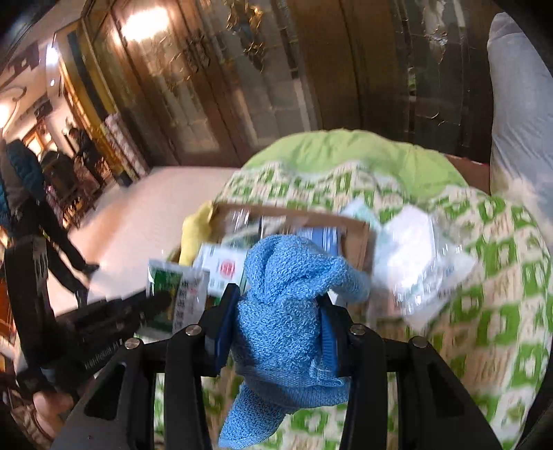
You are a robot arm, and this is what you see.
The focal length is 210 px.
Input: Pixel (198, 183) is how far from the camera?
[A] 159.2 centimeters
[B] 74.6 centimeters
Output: A
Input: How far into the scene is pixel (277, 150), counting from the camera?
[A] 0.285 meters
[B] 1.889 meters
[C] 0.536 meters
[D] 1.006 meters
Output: C
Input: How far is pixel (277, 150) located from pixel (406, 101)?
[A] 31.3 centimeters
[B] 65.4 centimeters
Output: B
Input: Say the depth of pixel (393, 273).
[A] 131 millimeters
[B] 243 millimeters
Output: B
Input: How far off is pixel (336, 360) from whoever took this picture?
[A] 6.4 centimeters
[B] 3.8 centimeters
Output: A
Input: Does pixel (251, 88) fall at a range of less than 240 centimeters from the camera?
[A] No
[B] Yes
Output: B
